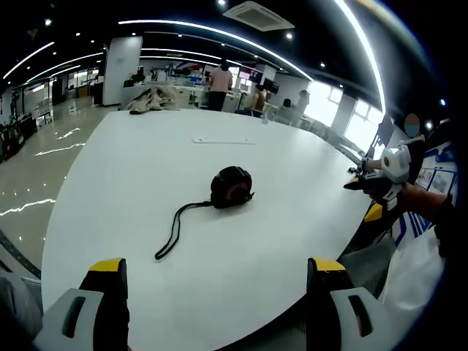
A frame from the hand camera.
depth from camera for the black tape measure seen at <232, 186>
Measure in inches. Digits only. 11.8
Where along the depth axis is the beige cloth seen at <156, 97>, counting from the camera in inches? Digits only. 35.9
